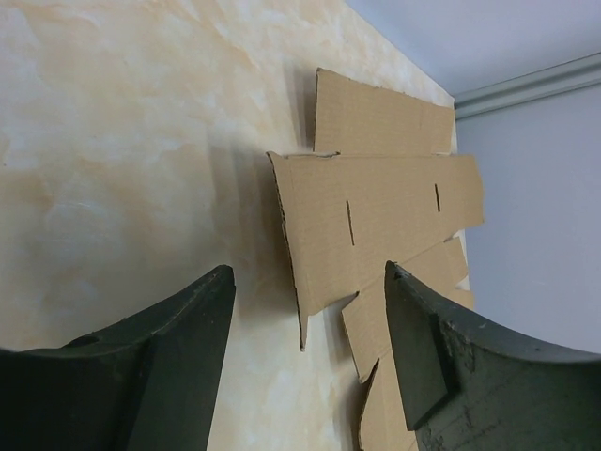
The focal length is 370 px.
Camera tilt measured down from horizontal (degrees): 40
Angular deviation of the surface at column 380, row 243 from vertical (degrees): 90
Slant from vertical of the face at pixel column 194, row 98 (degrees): 90
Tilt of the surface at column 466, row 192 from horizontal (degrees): 20
